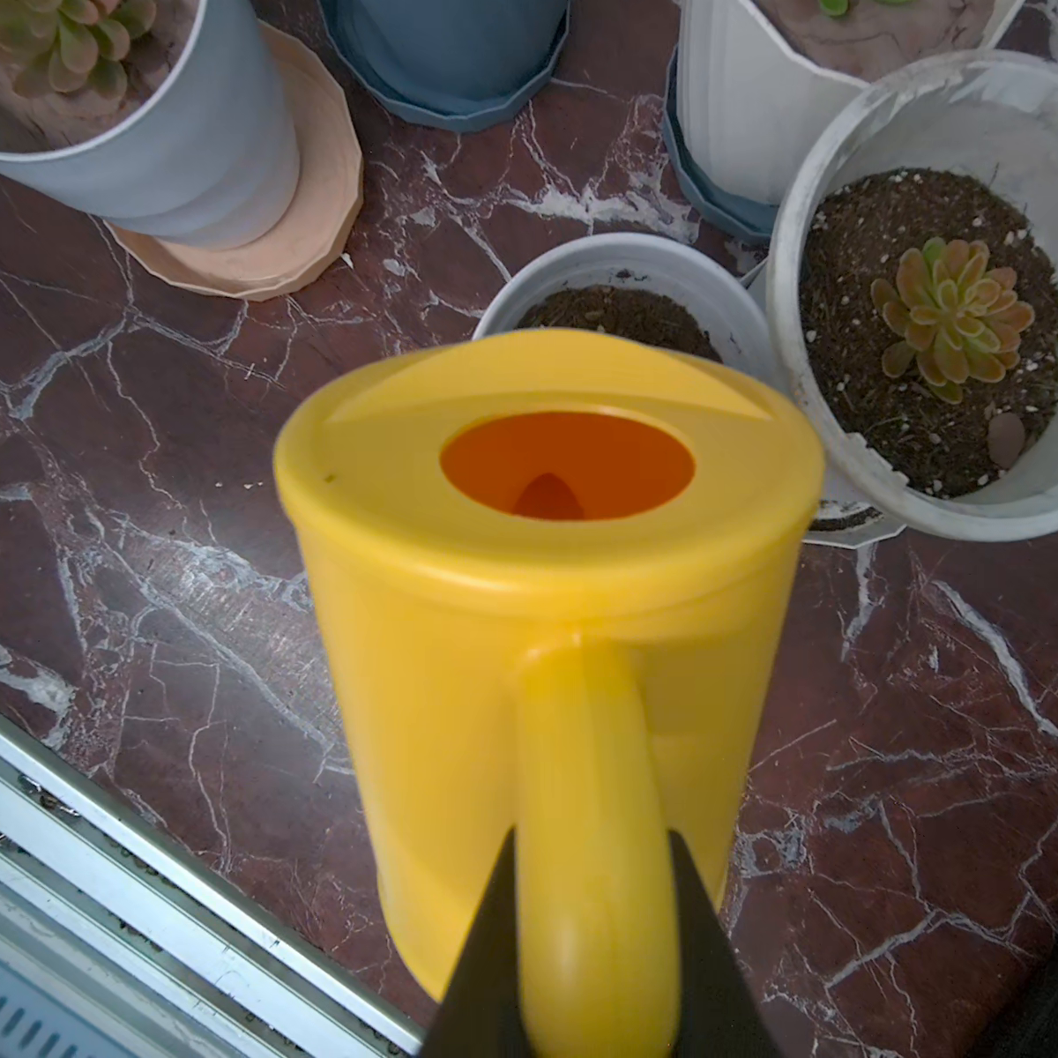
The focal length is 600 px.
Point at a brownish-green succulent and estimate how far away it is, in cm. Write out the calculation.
Position in the image: (955, 314)
Edge pixels: (915, 249), (977, 379)
Span in pixels = sqrt((977 - 915)^2 + (379 - 249)^2) = 144 px
Real span: about 5.8 cm
Distance from the camera = focal length * real span / span in pixels = 600 * 5.8 / 144 = 24.2 cm
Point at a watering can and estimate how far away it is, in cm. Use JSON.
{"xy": [543, 725], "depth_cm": 6.7}
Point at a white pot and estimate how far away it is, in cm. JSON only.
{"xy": [995, 115], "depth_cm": 23.2}
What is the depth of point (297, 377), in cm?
33.2
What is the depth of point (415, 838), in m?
0.103
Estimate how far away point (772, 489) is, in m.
0.089
